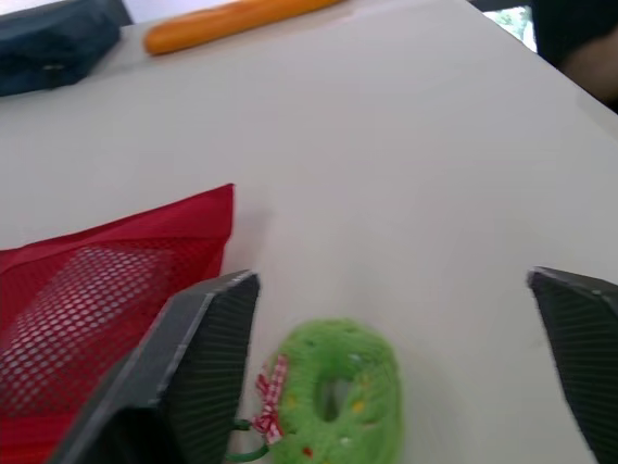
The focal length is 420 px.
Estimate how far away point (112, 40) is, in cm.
57.8
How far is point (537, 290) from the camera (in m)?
0.099
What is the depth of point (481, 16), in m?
0.475
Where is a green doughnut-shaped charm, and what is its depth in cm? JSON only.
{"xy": [337, 453], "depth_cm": 14.3}
